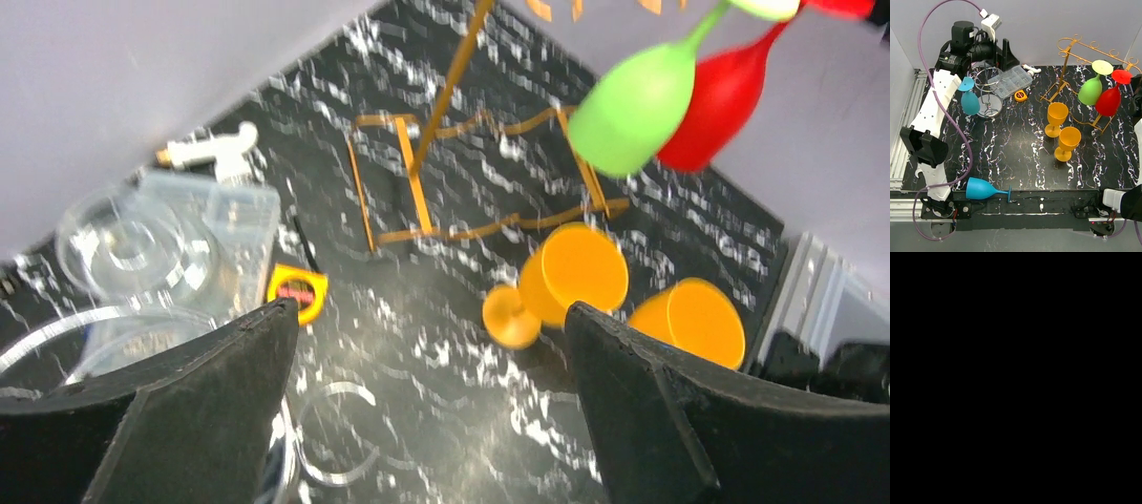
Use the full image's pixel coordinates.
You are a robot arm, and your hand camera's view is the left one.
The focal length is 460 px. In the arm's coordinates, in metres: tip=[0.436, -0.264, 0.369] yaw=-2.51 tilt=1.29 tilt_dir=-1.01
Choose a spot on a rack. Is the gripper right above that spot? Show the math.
Rack: at (416, 184)
Going straight down, the gripper lands at: (344, 403)
Offset right in the picture ≈ 0.066 m
Offset up in the picture ≈ 0.263 m
Picture right, in the arm's axes = (cos(yaw), sin(yaw)) = (cos(-2.51), sin(-2.51)) = (-0.807, -0.590)
Picture up, in the arm's axes = (-sin(yaw), cos(yaw)) = (0.590, -0.807)
Move = offset right × picture right + offset up × picture up = 0.066 × (-0.807, -0.590) + 0.263 × (0.590, -0.807) = (0.102, -0.251) m
Goal = tip + move = (0.436, -0.264) + (0.102, -0.251) = (0.538, -0.515) m
Length of the move = √(0.102² + (-0.251)²) = 0.271 m
Lined up (within 0.02 m)? 0.271 ≥ 0.02, so no
